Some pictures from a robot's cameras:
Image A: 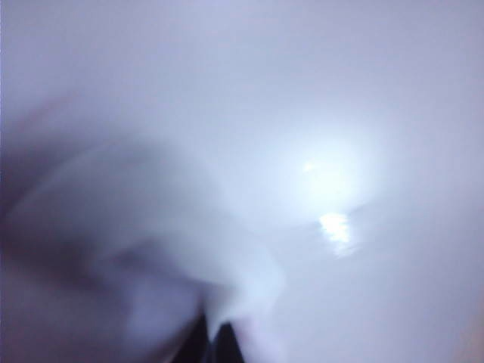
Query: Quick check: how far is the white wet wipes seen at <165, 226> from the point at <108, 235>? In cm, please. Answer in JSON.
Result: {"result_cm": 2.0}
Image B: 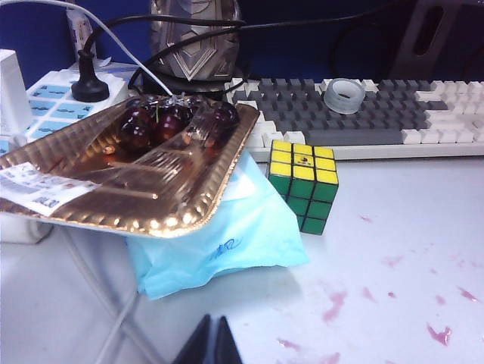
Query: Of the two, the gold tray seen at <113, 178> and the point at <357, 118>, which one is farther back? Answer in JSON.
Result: {"result": "point at <357, 118>"}
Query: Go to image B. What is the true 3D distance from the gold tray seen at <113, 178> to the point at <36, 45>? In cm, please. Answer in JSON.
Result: {"result_cm": 36.7}
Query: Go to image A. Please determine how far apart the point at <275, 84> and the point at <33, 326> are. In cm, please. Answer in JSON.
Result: {"result_cm": 12.7}
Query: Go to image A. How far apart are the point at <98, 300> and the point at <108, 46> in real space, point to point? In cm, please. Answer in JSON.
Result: {"result_cm": 8.5}
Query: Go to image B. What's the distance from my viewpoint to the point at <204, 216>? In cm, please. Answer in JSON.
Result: {"result_cm": 16.2}
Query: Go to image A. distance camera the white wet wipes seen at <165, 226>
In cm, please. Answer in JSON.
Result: {"result_cm": 12.5}
